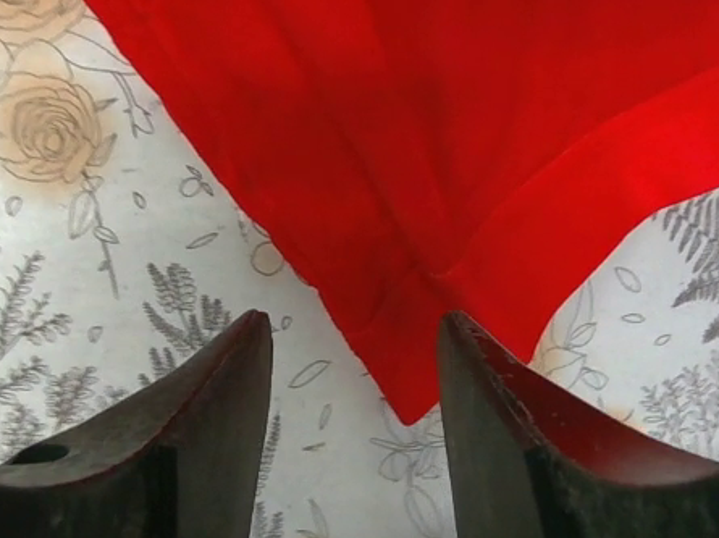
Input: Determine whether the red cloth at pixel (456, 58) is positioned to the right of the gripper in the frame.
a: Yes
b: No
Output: a: Yes
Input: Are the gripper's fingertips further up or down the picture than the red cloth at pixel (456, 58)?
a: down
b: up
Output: a: down
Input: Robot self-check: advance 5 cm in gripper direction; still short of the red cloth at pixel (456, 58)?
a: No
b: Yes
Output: b: Yes
